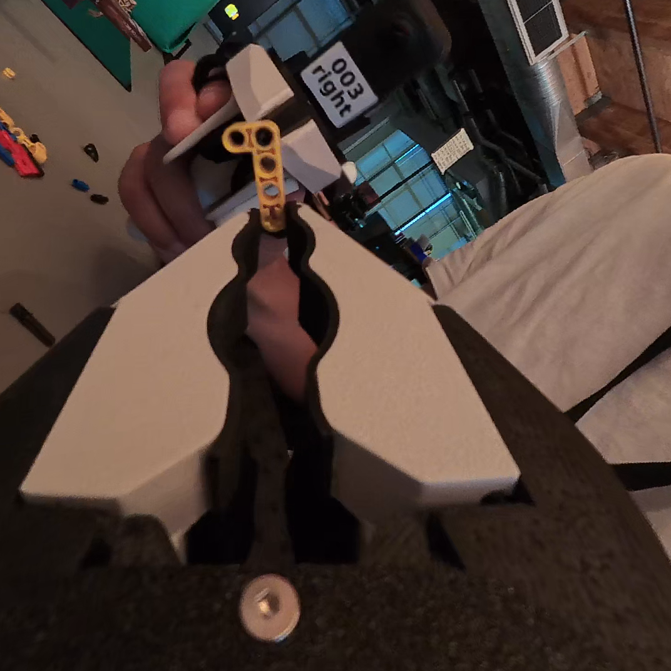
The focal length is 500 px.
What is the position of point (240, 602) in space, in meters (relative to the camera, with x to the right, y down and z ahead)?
(-0.010, 0.025, 0.054)

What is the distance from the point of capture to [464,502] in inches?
2.78

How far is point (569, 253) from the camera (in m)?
0.384

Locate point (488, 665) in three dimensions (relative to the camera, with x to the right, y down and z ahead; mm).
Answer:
(13, 29, 53)

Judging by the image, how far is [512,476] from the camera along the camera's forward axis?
0.239 ft

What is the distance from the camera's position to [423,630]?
0.179ft

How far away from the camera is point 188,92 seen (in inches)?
7.69

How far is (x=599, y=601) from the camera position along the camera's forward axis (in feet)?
0.206

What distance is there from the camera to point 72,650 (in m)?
0.050

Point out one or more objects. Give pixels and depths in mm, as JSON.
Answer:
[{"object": "yellow L-shaped beam", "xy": [264, 176], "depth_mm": 129}]

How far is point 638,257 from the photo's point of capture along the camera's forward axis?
355 millimetres
